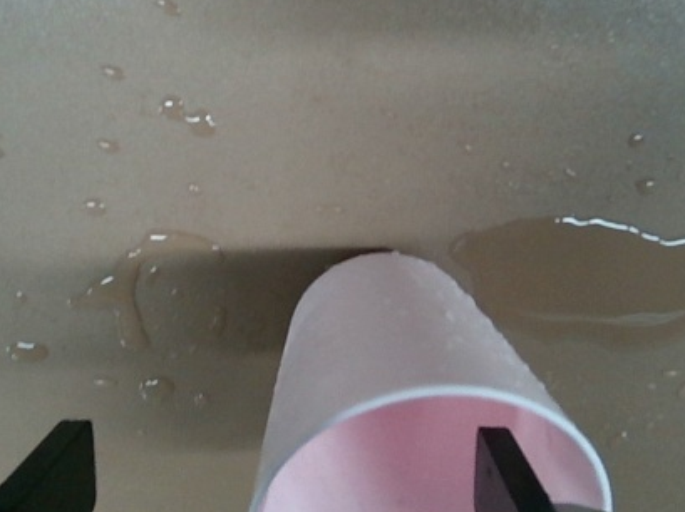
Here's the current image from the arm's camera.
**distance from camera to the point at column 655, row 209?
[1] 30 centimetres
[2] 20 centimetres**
[2]

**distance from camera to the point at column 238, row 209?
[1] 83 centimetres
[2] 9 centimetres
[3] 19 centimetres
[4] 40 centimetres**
[3]

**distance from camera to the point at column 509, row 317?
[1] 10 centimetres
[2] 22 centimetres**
[2]

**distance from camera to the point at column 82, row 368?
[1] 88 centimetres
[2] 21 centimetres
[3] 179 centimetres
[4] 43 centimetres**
[2]

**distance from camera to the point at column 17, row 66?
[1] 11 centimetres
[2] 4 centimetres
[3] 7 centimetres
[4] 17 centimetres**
[4]

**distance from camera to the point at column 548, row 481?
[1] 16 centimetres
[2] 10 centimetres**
[1]

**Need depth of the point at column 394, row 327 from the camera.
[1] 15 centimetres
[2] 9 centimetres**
[1]

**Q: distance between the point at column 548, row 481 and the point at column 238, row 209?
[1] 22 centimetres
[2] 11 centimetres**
[2]

